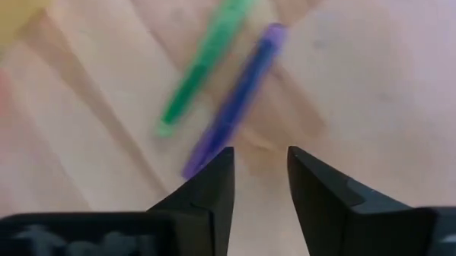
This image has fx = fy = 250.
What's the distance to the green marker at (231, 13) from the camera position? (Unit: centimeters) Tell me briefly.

The depth of the green marker at (231, 13) is 12.4 cm.

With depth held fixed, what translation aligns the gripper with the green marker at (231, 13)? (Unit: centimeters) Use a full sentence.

Getting the TCP in line with the green marker at (231, 13) takes 1.6 cm left and 6.1 cm up.

